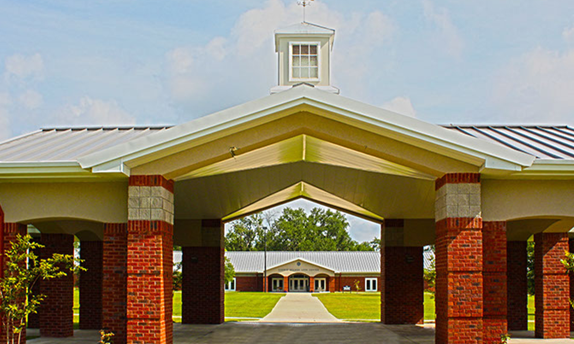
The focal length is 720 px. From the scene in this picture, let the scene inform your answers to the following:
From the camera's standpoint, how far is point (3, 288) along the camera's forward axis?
44.2ft

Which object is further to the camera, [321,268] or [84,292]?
[321,268]

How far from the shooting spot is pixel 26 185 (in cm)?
1524

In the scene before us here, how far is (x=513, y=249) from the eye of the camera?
21.1 meters

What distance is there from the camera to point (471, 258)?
14.0m

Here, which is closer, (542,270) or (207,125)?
(207,125)

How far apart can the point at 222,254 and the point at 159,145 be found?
1151cm

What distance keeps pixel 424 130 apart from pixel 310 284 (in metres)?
61.9

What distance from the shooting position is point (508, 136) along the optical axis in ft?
56.6

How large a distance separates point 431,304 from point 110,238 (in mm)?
31561

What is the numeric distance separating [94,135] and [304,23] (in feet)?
20.0

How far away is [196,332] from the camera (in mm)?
20223

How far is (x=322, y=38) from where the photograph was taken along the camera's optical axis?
1880 cm

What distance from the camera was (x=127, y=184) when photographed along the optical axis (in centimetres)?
1502

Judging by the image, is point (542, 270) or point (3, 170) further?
point (542, 270)

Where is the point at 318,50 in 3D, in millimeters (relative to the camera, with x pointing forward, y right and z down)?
(18849, 833, -3191)

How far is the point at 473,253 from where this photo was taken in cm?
1400

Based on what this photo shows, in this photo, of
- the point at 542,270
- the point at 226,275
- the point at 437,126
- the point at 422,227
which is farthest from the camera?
the point at 226,275

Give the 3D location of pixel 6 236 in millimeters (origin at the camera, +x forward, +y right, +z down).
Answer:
(15278, -5903, 1360)

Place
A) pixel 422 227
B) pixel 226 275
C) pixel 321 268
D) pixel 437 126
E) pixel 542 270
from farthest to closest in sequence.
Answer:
pixel 321 268, pixel 226 275, pixel 422 227, pixel 542 270, pixel 437 126

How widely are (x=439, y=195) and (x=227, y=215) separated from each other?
36.5 feet

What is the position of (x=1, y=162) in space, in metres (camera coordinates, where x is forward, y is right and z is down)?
(14.28, -5.60, -0.18)

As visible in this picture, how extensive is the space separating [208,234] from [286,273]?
2000 inches
